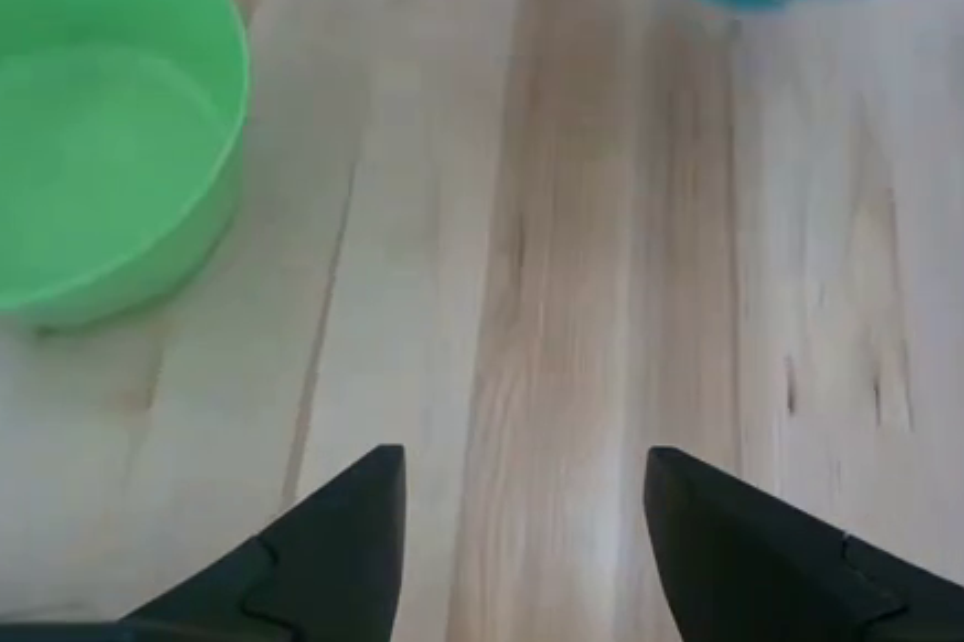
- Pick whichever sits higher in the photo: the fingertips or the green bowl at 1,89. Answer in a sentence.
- The green bowl at 1,89 is higher in the photo.
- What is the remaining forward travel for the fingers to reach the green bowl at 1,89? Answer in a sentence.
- Ignoring sideways offset, the green bowl at 1,89 is ahead of the fingertips along the gripper's axis by 0.136 metres.
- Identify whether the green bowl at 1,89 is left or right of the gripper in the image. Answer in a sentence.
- The side of the gripper that the green bowl at 1,89 is on is the left.
